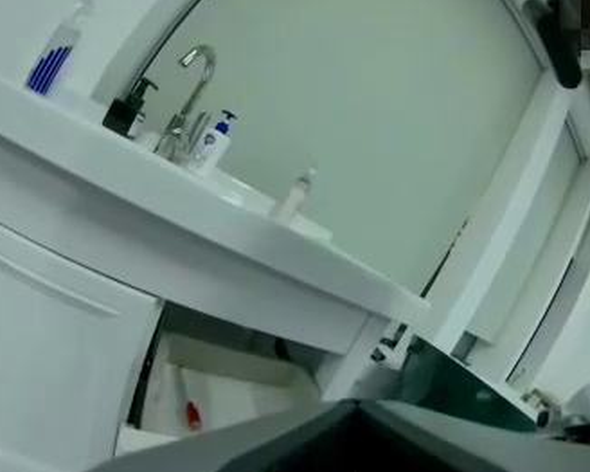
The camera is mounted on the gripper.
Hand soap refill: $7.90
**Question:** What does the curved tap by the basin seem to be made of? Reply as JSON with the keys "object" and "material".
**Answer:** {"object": "tap", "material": "shiny metal"}

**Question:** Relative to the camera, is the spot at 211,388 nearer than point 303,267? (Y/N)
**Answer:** N

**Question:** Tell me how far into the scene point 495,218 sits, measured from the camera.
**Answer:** I'd say 116.0 centimetres.

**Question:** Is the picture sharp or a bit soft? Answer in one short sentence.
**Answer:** The picture is a bit soft and blurry.

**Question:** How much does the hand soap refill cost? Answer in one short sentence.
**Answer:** The hand soap refill costs $7.90.

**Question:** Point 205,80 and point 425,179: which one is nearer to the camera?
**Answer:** Point 205,80 sits closer.

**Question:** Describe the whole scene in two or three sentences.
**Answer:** This is a tilted view of a white counter with a basin, a tap and several bottles on it. Below the counter, an open drawer holds an item with a red end. A dark gripper shape fills part of the bottom edge.

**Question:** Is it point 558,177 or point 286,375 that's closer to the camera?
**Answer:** Point 286,375, I think.

